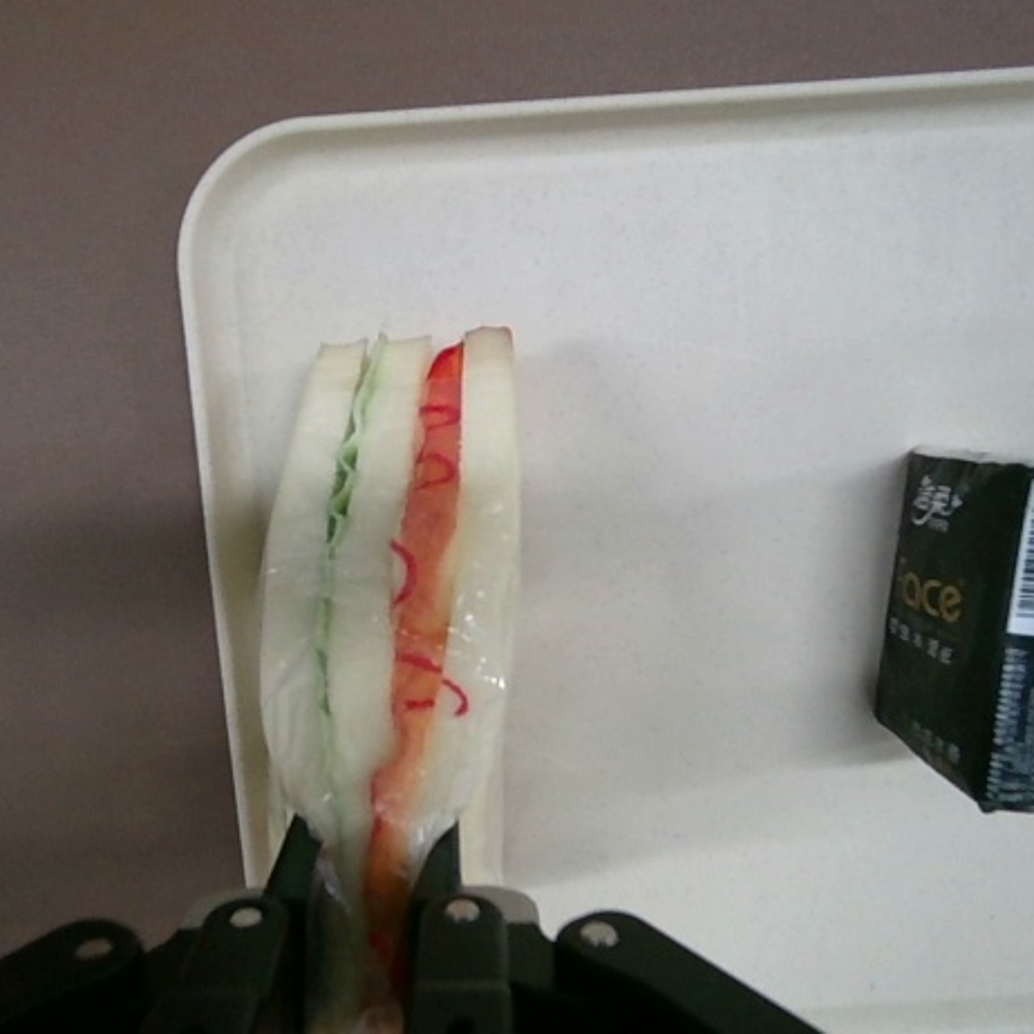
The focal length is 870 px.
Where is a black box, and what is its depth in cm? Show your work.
Position in the image: (1003, 623)
Edge pixels: (975, 800), (1023, 464)
Apparent span = √((1023 - 975)² + (800 - 464)²) = 339 px
Real span ≈ 7.2 cm
Depth = focal length × real span / apparent span = 870 × 7.2 / 339 = 18.5 cm
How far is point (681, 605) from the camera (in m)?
0.232
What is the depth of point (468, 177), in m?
0.220
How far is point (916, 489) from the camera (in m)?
0.217
